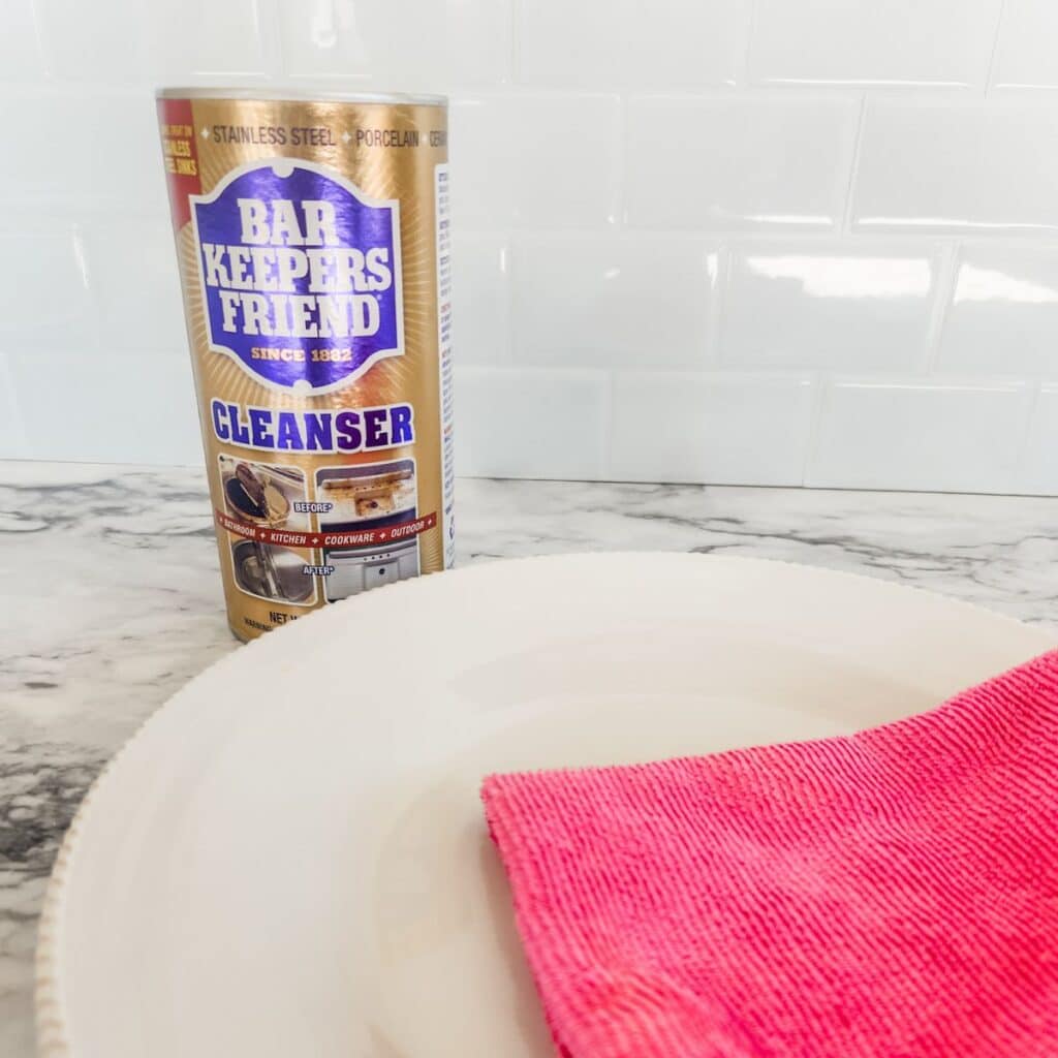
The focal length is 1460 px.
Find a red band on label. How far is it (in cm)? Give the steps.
Location: (328, 536)
Edges: (218, 524), (432, 528)
Size in pixels = sqrt((432 - 218)^2 + (528 - 524)^2) = 214 px
Real size: about 6.2 cm
Depth = focal length * real size / size in pixels = 1460 * 6.2 / 214 = 42.3 cm
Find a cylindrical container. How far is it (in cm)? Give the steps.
Location: (318, 339)
Edges: (302, 101), (332, 601)
Size in pixels = sqrt((332 - 302)^2 + (601 - 101)^2) = 501 px
Real size: about 13.7 cm
Depth = focal length * real size / size in pixels = 1460 * 13.7 / 501 = 39.9 cm
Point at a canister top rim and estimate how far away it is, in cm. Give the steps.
Location: (297, 96)
Edges: (157, 92), (446, 98)
Size in pixels = sqrt((446 - 157)^2 + (98 - 92)^2) = 289 px
Real size: about 7.4 cm
Depth = focal length * real size / size in pixels = 1460 * 7.4 / 289 = 37.4 cm
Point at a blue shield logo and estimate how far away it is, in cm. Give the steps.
Location: (300, 275)
Edges: (245, 167), (352, 379)
Size in pixels = sqrt((352 - 245)^2 + (379 - 167)^2) = 237 px
Real size: about 6.4 cm
Depth = focal length * real size / size in pixels = 1460 * 6.4 / 237 = 39.4 cm
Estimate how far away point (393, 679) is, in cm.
39.4
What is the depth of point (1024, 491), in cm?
59.9
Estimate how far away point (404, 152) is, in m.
0.386
